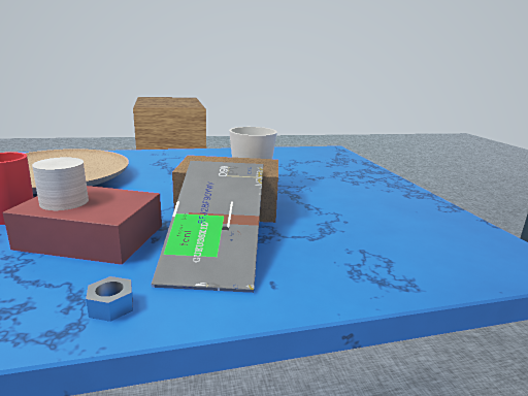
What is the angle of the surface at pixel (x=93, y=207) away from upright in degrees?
90°.

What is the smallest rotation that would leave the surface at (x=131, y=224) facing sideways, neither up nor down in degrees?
1°.

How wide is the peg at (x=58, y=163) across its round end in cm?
4.5 cm.

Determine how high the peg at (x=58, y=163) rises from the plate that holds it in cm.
4.2 cm.

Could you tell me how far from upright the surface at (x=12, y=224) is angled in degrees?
0°.

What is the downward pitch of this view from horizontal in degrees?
20°.

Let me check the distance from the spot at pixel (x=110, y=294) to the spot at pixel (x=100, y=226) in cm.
7.2 cm.

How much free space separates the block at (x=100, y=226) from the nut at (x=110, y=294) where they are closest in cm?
4.8 cm.

